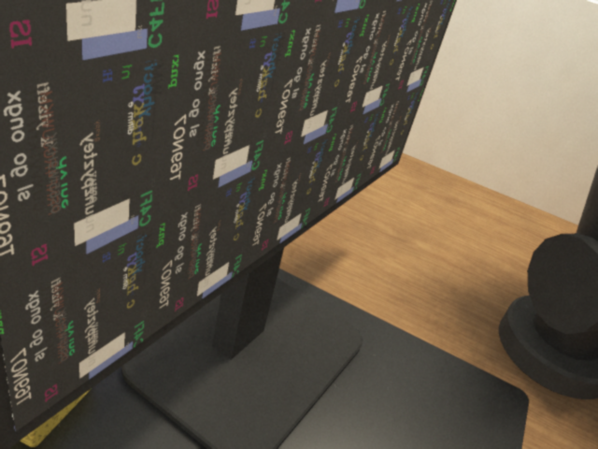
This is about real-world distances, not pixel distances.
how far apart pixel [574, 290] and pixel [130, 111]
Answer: 19.5 in
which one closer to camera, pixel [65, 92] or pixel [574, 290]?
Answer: Pixel [65, 92]
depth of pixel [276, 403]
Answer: 20.1 in
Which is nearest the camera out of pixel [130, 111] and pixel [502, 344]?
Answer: Pixel [130, 111]
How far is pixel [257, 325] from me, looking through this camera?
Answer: 21.9 in
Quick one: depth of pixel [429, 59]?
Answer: 22.7 in
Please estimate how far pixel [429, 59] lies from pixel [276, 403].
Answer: 15.2 in
